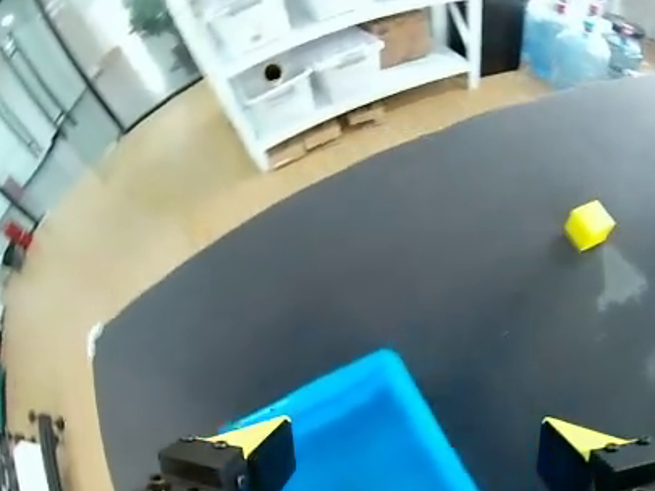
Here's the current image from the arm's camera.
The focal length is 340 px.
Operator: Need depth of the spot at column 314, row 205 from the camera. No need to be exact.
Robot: Approx. 37 centimeters.
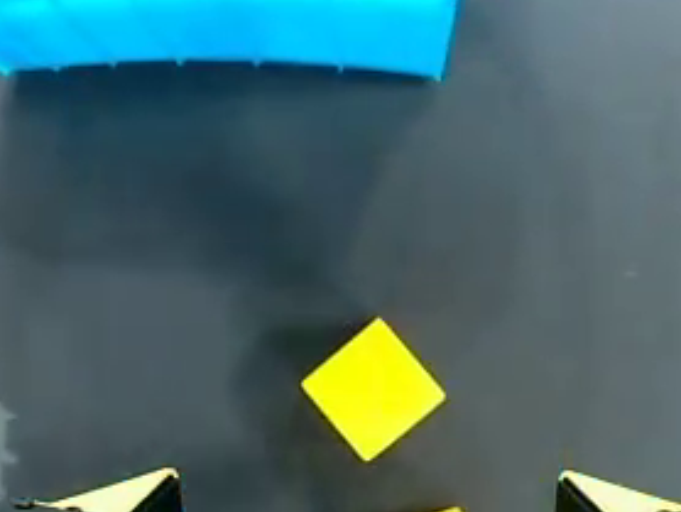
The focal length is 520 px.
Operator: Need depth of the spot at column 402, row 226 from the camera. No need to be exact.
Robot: Approx. 18 centimeters.
